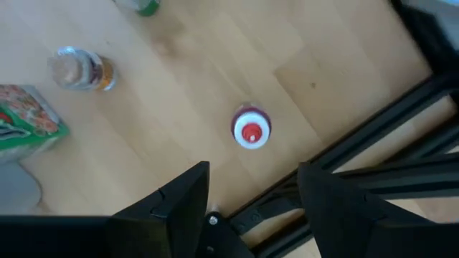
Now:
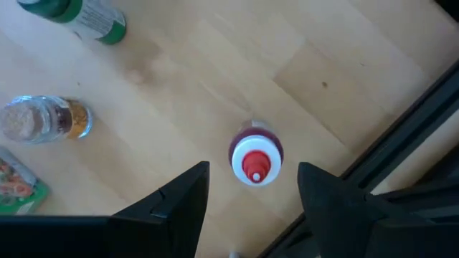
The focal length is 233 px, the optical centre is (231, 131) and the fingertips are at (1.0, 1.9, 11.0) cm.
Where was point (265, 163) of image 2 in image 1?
[258, 132]
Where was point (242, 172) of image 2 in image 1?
[241, 135]
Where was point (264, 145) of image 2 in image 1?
[259, 120]
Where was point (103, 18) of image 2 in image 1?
out of view
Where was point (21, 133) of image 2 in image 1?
[65, 79]
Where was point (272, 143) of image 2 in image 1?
[265, 120]
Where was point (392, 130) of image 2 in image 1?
[355, 131]
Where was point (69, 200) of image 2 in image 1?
[84, 143]
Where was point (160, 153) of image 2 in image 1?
[169, 116]
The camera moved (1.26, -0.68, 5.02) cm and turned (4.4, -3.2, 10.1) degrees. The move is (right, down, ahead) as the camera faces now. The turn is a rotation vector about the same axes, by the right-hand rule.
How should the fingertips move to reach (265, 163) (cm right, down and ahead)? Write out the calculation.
Same point in image 1: (258, 132)
Lens distortion: small
Corrected for the turn = (258, 132) rotated by (-4.4, 3.2, -10.1) degrees = (273, 144)
Disparity in y = 144 - 163 = -19 px
Pixels from centre = 144 - 131 = 13 px
Depth = (focal length * move down - pixels from centre * move ahead) / disparity = (233 * (-0.68) - 13 * 5.02) / (-19) = (-158.44 - 65.26) / (-19) = -223.7 / (-19) = 11.8 cm
Right of the camera = (x - centre x) * depth / focal length = (265 - 231) * 11.8 / 233 = 1.7 cm
Down from the camera = (y - centre y) * depth / focal length = (163 - 131) * 11.8 / 233 = 1.6 cm
Offset = (right, down, depth) - fingertips = (1.7, 1.6, 11.8) - (1.0, 1.9, 11.0) = (0.7, -0.3, 0.8) cm
Between the fingers? maybe
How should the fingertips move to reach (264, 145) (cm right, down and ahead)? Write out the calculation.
Same point in image 1: (259, 120)
Lens distortion: small
Corrected for the turn = (259, 120) rotated by (-4.4, 3.2, -10.1) degrees = (271, 132)
Disparity in y = 132 - 145 = -13 px
Pixels from centre = 132 - 131 = 1 px
Depth = (focal length * move down - pixels from centre * move ahead) / disparity = (233 * (-0.68) - 1 * 5.02) / (-13) = (-158.44 - 5.02) / (-13) = -163.46 / (-13) = 12.6 cm
Right of the camera = (x - centre x) * depth / focal length = (264 - 231) * 12.6 / 233 = 1.8 cm
Down from the camera = (y - centre y) * depth / focal length = (145 - 131) * 12.6 / 233 = 0.8 cm
Offset = (right, down, depth) - fingertips = (1.8, 0.8, 12.6) - (1.0, 1.9, 11.0) = (0.8, -1.1, 1.6) cm
Between the fingers? no
